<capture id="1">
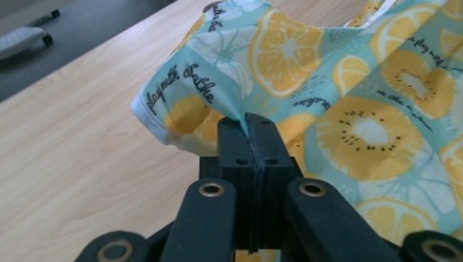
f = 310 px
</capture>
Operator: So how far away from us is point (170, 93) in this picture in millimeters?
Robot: 113
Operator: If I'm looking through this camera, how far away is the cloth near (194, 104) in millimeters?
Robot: 117
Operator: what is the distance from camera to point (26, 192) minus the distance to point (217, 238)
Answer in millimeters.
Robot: 229
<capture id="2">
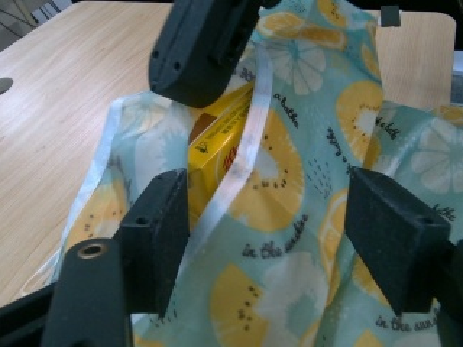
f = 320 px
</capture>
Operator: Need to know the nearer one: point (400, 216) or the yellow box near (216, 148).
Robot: point (400, 216)
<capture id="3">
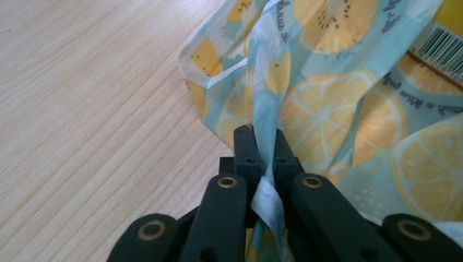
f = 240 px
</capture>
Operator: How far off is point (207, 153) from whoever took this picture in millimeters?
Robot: 125
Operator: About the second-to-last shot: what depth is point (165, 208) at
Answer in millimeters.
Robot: 76
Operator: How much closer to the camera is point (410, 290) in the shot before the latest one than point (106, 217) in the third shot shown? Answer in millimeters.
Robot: 54
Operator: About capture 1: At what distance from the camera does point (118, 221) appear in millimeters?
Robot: 256
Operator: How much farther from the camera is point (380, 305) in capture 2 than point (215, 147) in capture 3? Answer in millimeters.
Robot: 38
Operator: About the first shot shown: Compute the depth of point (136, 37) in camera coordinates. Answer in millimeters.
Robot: 445
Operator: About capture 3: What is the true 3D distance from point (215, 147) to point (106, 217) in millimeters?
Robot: 67
